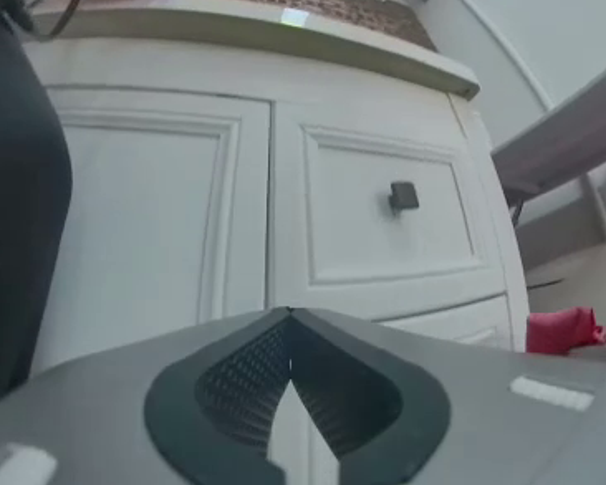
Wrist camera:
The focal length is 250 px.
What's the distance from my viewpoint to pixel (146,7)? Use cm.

In this image, the depth of pixel (146,7) is roughly 17.9 cm.

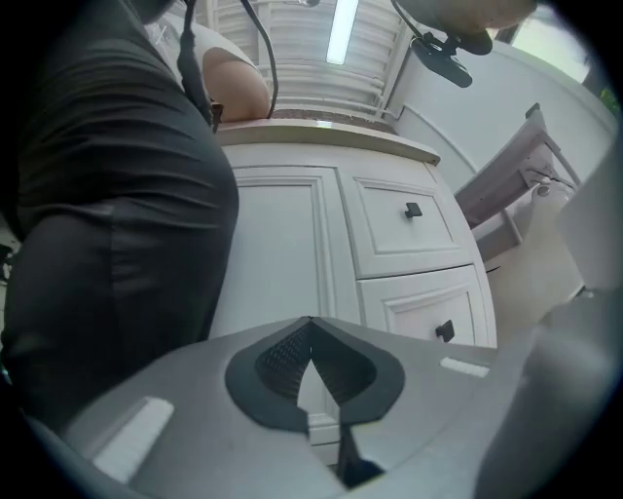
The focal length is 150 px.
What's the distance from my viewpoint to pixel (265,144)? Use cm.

In this image, the depth of pixel (265,144) is roughly 29.3 cm.

